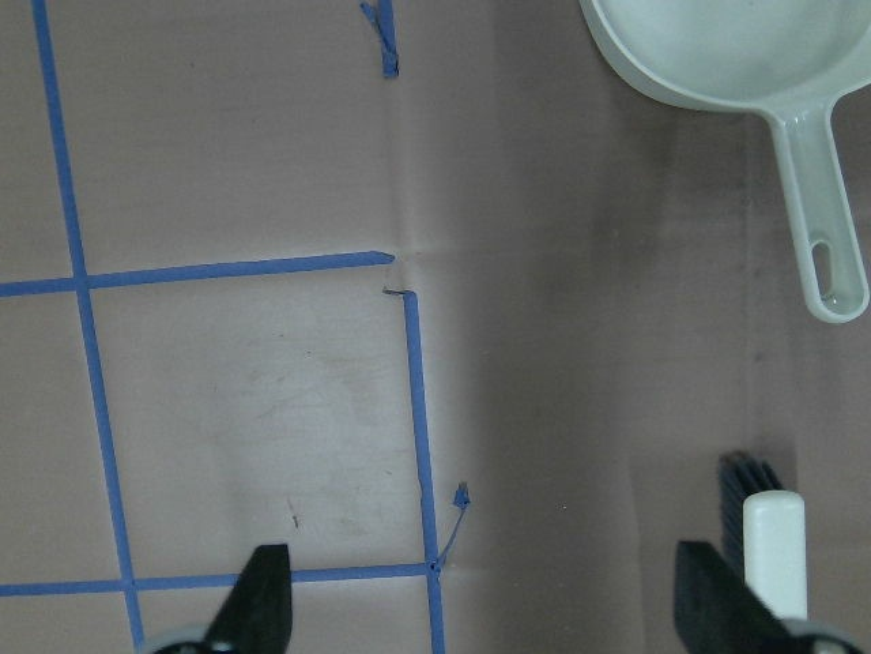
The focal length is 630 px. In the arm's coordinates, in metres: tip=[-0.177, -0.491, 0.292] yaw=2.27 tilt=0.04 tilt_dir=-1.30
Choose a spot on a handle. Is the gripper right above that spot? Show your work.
Handle: pixel (821, 221)
Spot straight below the gripper: (473, 368)
Error right in the picture ≈ 0.201 m
Error up in the picture ≈ 0.095 m
Picture right, in the arm's axes = (cos(yaw), sin(yaw)) = (cos(2.27), sin(2.27)) = (-0.644, 0.765)
Picture up, in the arm's axes = (-sin(yaw), cos(yaw)) = (-0.765, -0.644)
Move = error right × picture right + error up × picture up = 0.201 × (-0.644, 0.765) + 0.095 × (-0.765, -0.644) = (-0.202, 0.093) m
Goal = tip + move = (-0.177, -0.491) + (-0.202, 0.093) = (-0.379, -0.398) m
Distance to move = √((-0.202)² + 0.093²) = 0.222 m
Lined up (within 0.02 m)? 0.222 ≥ 0.02, so no
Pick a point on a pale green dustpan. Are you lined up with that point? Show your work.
Pale green dustpan: pixel (779, 60)
Spot straight below the gripper: (473, 368)
Error right in the picture ≈ 0.208 m
Error up in the picture ≈ 0.208 m
Picture right, in the arm's axes = (cos(yaw), sin(yaw)) = (cos(2.27), sin(2.27)) = (-0.644, 0.765)
Picture up, in the arm's axes = (-sin(yaw), cos(yaw)) = (-0.765, -0.644)
Move = error right × picture right + error up × picture up = 0.208 × (-0.644, 0.765) + 0.208 × (-0.765, -0.644) = (-0.293, 0.025) m
Goal = tip + move = (-0.177, -0.491) + (-0.293, 0.025) = (-0.470, -0.466) m
Distance to move = √((-0.293)² + 0.025²) = 0.294 m
Lined up (within 0.02 m)? 0.294 ≥ 0.02, so no
